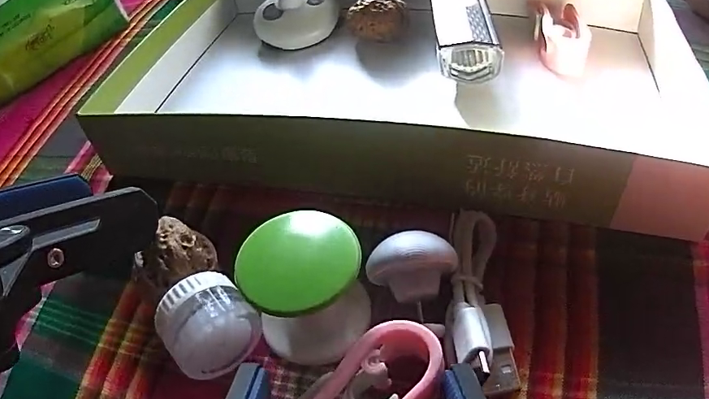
How much distance separates the camera from the box at (622,166)? Use centimetres. -> 12.9
To grasp the green disc at (297,262), what opening width is needed? Use centimetres. -> 3.3
So which is further, the white round gadget at (302,16) or the pink clip at (392,339)? -> white round gadget
Measure how far the white round gadget at (302,16) and the pink clip at (392,339) are from each other. Use centimetres. -> 18.2
